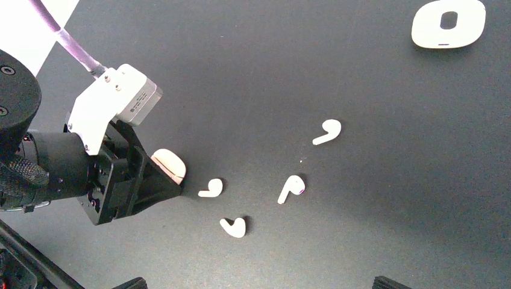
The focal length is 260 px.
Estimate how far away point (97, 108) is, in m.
0.208
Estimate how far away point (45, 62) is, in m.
0.575
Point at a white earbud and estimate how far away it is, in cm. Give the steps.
Position in the image: (331, 126)
Opposite edges: (323, 142), (336, 119)
Span in the image = √((336 − 323)² + (142 − 119)²) = 26 px
True span ≈ 2.6 cm
Depth = focal length × true span ÷ span in the image = 260 × 2.6 ÷ 26 = 26.0 cm
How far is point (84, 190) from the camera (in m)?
0.211
